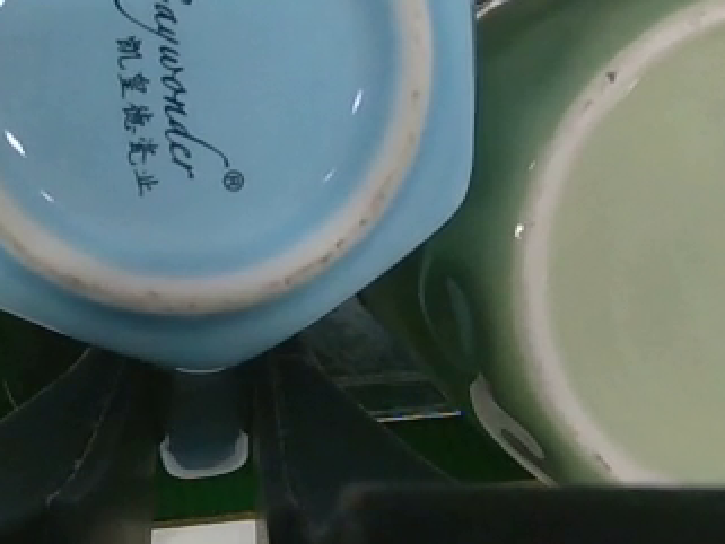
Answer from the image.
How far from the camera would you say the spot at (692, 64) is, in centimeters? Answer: 11.3 centimeters.
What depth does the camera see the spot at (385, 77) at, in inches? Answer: 3.3 inches.
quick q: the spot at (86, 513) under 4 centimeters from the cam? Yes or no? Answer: No.
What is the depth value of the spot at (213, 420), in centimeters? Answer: 13.1 centimeters.
